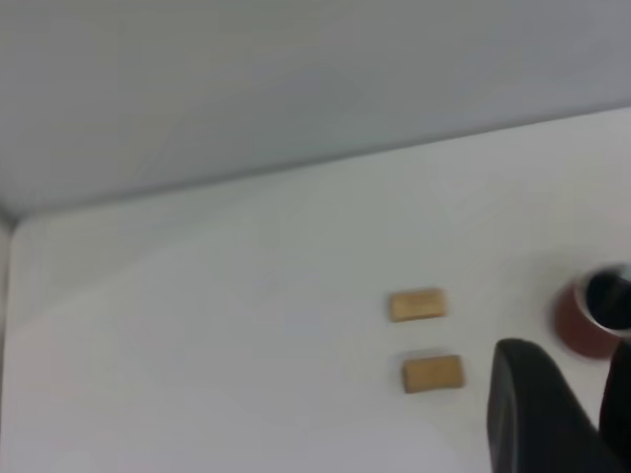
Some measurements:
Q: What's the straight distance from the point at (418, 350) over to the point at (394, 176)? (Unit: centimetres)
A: It's about 22.7cm.
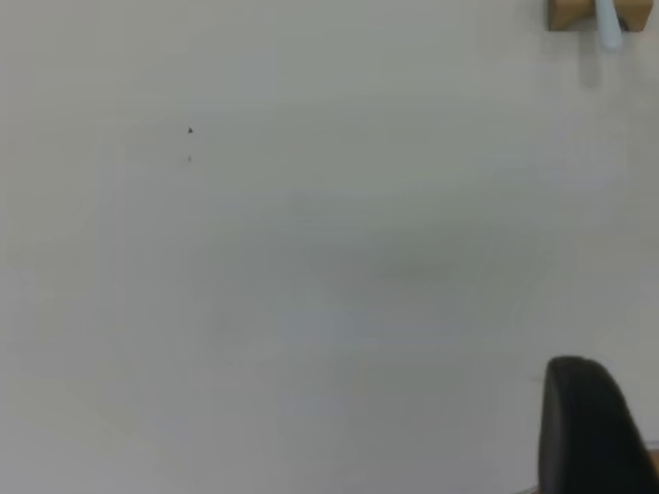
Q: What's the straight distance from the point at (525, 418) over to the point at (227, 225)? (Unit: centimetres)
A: It's about 20.7cm.
